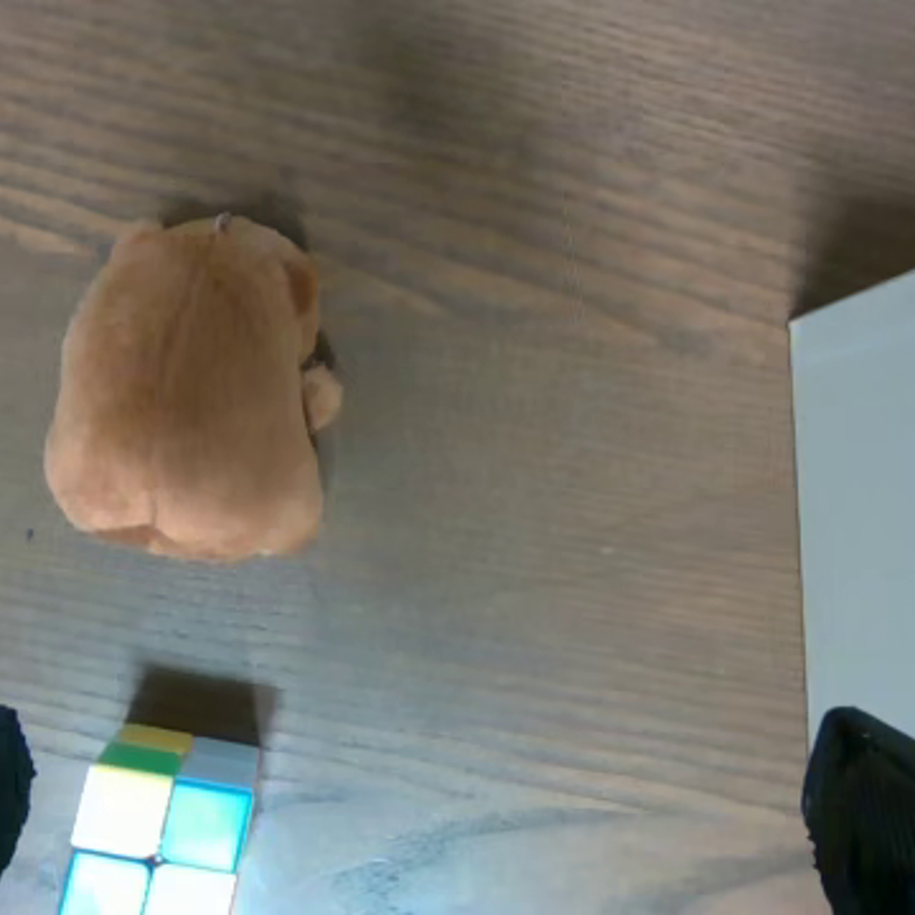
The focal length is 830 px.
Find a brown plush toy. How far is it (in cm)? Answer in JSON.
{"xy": [181, 466], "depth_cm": 22.8}
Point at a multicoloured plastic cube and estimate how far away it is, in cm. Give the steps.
Position in the image: (163, 812)
Endpoints: (81, 816), (244, 843)
Size in the image = sqrt((244 - 81)^2 + (843 - 816)^2) = 165 px
Physical size ≈ 5.0 cm
Distance from the camera = focal length * physical size / size in the image = 830 * 5.0 / 165 = 25.2 cm
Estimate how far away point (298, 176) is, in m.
0.32
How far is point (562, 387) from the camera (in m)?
0.33
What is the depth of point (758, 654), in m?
0.33
